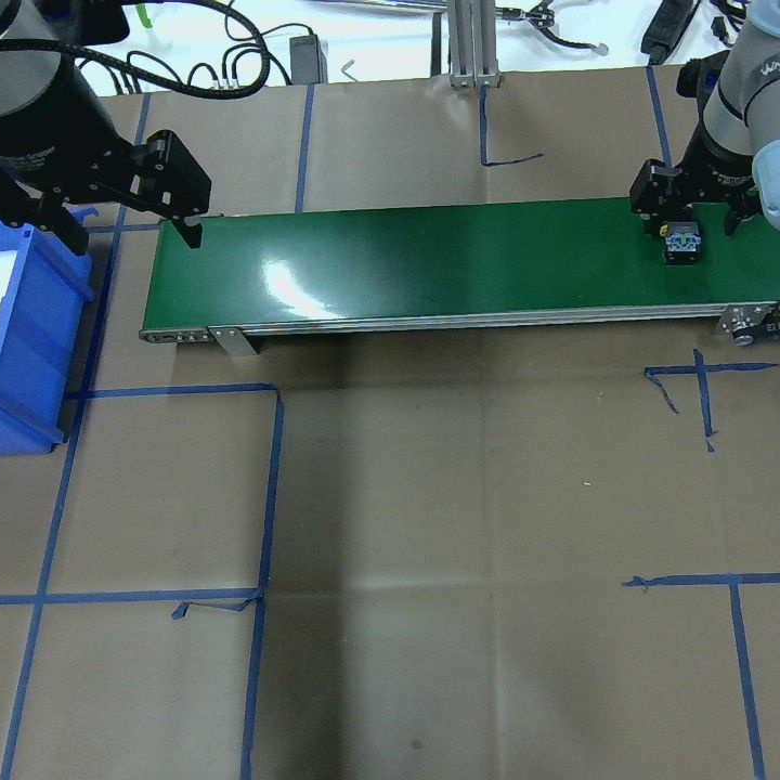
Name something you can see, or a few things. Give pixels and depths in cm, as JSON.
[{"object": "black power adapter", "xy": [309, 62], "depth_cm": 120.8}]
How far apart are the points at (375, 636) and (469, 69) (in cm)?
75.1
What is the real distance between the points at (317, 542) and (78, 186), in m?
0.436
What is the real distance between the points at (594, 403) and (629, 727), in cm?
33.8
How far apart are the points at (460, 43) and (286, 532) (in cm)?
66.3
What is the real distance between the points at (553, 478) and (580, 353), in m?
0.159
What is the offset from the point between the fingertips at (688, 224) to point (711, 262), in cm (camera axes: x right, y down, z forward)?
2.9, 4.1, 1.1
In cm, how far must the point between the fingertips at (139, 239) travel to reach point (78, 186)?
8.1
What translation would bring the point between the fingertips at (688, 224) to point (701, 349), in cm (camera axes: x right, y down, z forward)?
2.6, 13.7, 3.9
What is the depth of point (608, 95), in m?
1.049
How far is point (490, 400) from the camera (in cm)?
87.2
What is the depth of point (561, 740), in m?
0.720
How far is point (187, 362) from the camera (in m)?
0.915
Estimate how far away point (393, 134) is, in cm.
104.4
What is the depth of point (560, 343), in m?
0.900
